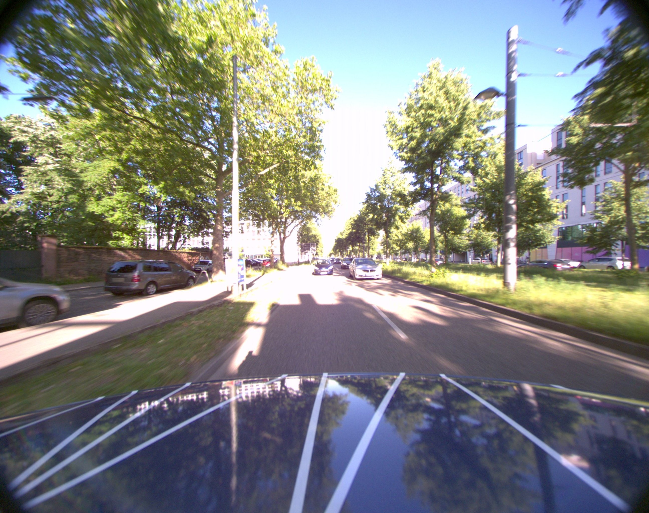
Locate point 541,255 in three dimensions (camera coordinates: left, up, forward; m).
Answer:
(-42.50, 0.72, 44.97)

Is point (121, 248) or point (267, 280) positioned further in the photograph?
point (121, 248)

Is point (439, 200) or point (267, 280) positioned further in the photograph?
point (267, 280)

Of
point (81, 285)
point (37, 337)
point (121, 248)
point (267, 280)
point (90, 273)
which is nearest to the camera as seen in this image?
point (37, 337)

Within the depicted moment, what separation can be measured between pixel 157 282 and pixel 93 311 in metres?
3.13

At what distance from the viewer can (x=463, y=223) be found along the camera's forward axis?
30.1 meters

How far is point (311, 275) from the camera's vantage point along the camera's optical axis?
2181 centimetres

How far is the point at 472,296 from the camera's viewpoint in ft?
25.0

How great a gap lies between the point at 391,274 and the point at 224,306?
13.8 meters

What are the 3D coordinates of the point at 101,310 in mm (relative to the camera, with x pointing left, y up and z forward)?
(7612, -1762, 7734)

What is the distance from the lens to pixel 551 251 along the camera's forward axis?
4261cm

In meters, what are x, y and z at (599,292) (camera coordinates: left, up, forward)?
(-10.87, -1.32, 9.05)

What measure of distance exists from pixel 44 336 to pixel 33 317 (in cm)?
103

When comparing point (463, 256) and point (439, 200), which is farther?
point (463, 256)

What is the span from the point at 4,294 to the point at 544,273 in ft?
83.2

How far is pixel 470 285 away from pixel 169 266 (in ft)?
49.1

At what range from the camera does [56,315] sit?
543 centimetres

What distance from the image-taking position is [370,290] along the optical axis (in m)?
11.2

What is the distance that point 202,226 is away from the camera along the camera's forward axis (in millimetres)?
27657

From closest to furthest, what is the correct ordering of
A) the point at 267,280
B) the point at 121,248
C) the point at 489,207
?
the point at 267,280
the point at 121,248
the point at 489,207

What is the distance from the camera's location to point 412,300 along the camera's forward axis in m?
8.48

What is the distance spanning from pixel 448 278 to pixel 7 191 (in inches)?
1884

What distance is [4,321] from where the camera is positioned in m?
4.59
